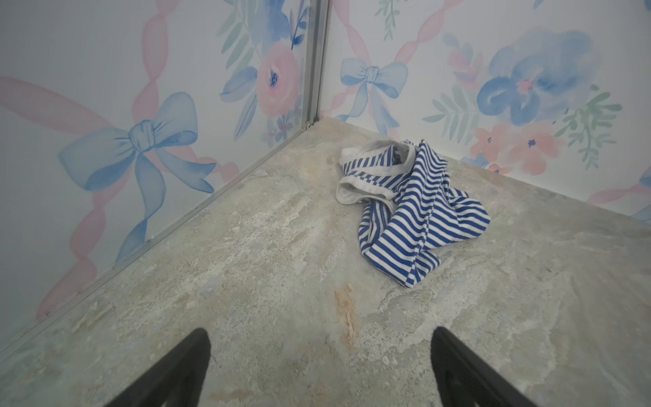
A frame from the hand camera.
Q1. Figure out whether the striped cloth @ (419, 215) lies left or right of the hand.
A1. right

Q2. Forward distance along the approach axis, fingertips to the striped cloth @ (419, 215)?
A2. ~0.162 meters

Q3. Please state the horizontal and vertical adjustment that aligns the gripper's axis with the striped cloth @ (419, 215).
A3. 0.113 meters right and 0.034 meters down

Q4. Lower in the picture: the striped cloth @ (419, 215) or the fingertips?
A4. the fingertips

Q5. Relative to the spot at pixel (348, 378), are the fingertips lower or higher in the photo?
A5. higher

